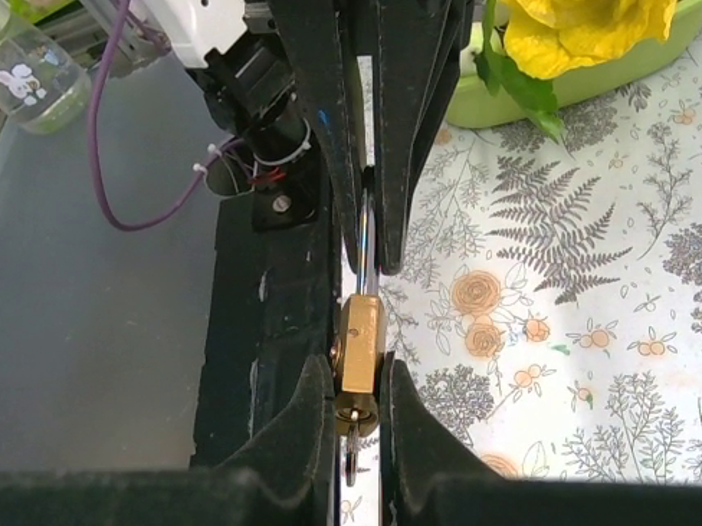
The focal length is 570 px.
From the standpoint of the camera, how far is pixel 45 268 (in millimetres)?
663

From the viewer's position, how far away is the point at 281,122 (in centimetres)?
54.8

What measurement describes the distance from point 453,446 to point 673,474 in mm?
319

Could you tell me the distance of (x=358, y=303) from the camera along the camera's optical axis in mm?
137

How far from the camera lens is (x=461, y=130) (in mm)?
536

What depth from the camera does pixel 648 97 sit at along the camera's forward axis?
0.480 metres

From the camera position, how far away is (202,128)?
0.689 meters

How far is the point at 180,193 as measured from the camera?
64.1cm

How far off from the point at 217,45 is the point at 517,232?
28.4 cm

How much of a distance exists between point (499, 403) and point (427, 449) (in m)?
0.327

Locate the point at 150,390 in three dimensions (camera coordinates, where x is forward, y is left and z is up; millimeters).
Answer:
(511, 182, -116)

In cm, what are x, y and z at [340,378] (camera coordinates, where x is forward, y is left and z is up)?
(12.6, 0.2, -2.6)

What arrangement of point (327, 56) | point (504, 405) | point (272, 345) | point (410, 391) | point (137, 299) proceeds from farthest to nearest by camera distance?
point (137, 299), point (272, 345), point (504, 405), point (327, 56), point (410, 391)

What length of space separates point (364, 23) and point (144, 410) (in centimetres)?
43.7

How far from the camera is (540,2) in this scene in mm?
414

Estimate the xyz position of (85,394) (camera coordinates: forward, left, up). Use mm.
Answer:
(538, 254, -126)

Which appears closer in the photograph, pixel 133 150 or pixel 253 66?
pixel 253 66

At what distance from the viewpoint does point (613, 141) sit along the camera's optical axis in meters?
0.470

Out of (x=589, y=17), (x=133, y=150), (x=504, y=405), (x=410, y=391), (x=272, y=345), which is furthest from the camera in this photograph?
(x=133, y=150)

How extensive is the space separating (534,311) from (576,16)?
222 mm

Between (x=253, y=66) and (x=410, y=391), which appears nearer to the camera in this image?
(x=410, y=391)

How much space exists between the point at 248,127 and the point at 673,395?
16.25 inches

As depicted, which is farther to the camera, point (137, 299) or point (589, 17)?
point (137, 299)
